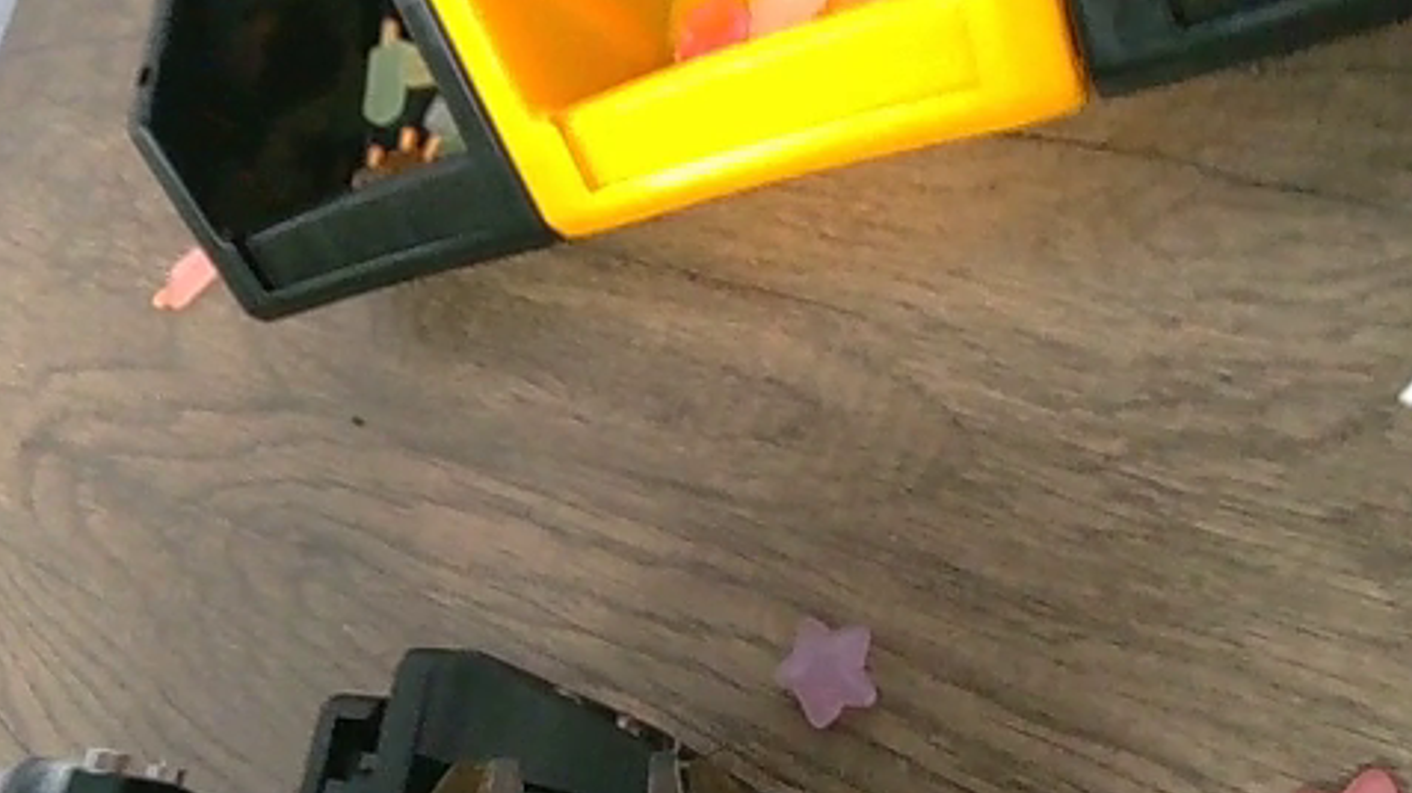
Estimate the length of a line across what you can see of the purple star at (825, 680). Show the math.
Real size ≈ 2.0 cm
Edge pixels: (819, 621), (830, 724)
Size in the image = √((830 − 819)² + (724 − 621)²) = 104 px
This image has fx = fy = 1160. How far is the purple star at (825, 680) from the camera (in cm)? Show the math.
Distance from the camera = focal length × real size ÷ size in the image = 1160 × 2.0 ÷ 104 = 22.3 cm
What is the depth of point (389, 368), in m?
0.349
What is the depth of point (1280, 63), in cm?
20.9
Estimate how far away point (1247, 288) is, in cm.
20.3
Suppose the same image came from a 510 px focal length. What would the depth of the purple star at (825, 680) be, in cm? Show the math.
Distance from the camera = focal length × real size ÷ size in the image = 510 × 2.0 ÷ 104 = 9.8 cm
